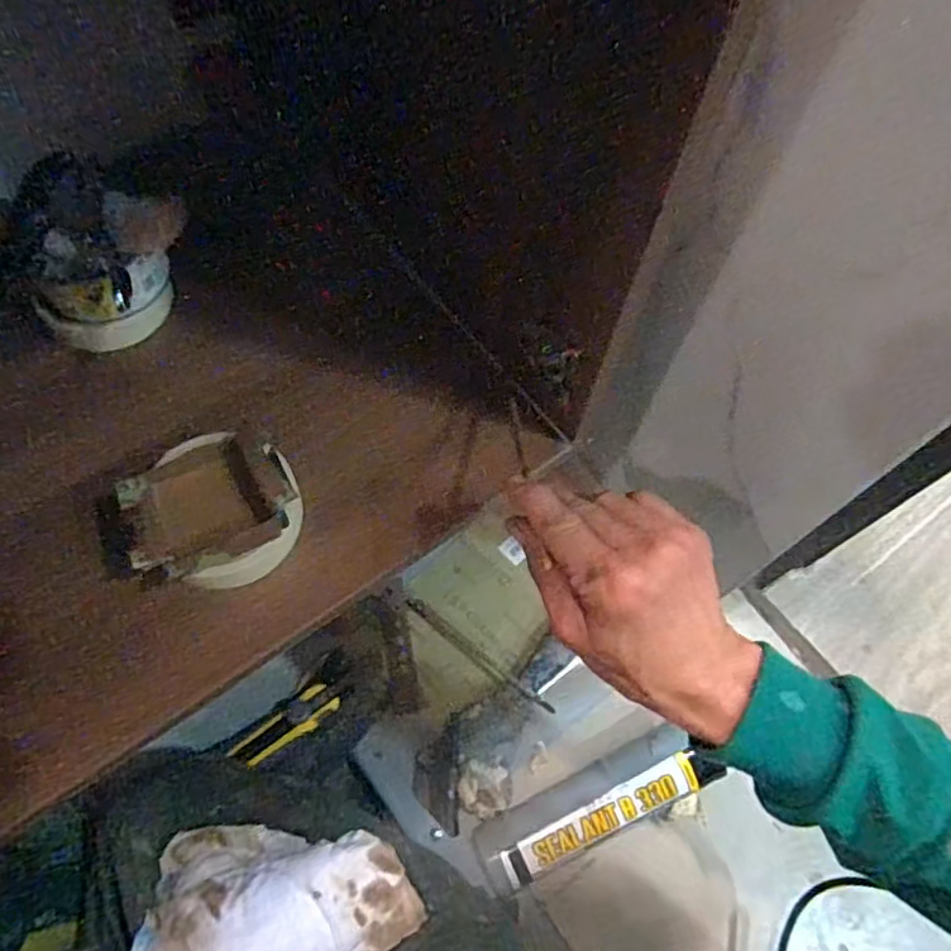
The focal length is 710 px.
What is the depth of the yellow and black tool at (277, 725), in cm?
59.0
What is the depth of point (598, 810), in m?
0.54
